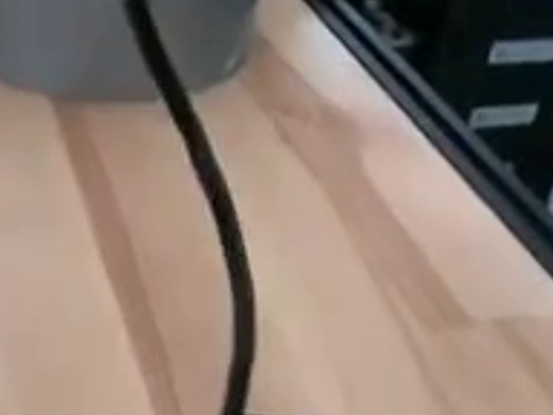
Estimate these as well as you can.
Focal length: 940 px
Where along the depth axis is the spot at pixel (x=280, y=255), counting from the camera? It's about 314 millimeters away.
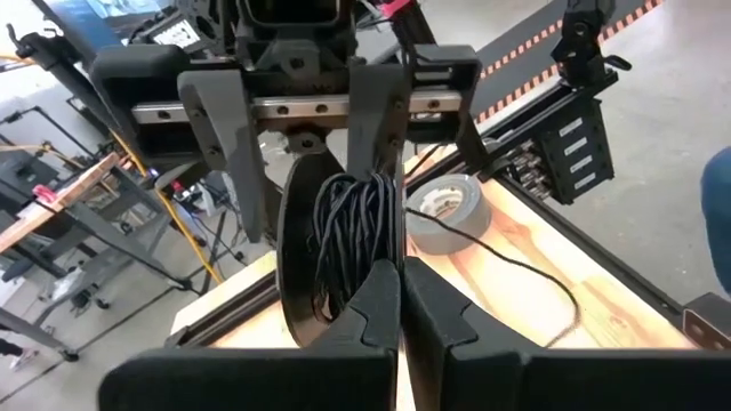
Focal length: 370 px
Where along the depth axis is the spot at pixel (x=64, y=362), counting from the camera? It's about 2903 millimeters away.
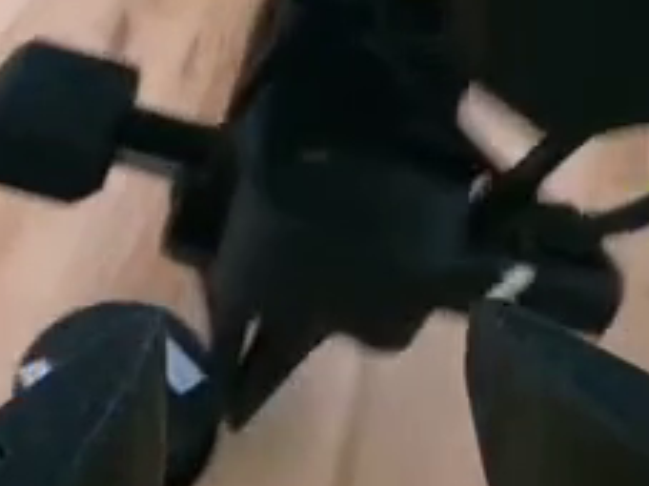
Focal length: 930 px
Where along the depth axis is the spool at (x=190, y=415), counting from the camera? It's about 301 millimeters away.
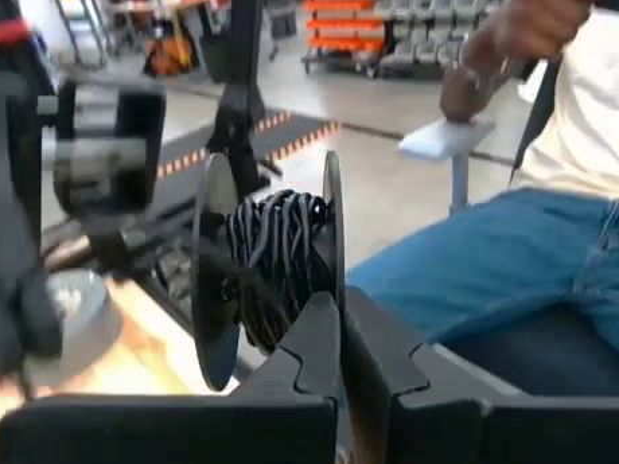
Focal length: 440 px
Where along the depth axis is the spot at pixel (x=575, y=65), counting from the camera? It's about 734 millimeters away.
